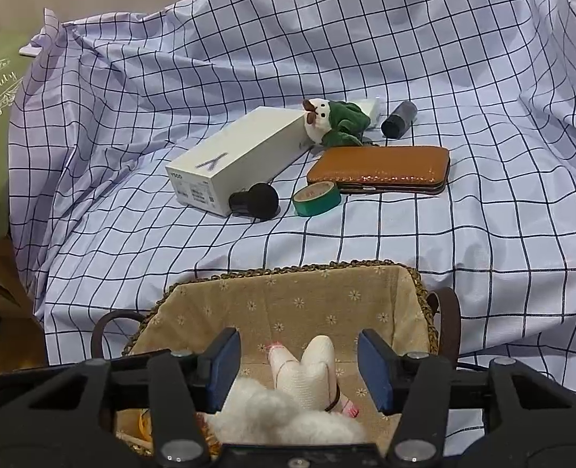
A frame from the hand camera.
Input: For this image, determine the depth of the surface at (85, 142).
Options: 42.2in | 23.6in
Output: 23.6in
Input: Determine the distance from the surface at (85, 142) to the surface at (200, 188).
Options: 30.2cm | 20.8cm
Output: 30.2cm
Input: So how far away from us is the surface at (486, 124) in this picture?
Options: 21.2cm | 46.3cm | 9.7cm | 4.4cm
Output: 46.3cm
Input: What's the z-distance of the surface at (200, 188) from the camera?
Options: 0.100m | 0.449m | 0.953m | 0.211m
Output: 0.449m
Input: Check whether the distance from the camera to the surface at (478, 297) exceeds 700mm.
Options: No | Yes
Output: No
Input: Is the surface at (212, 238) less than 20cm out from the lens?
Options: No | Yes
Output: No
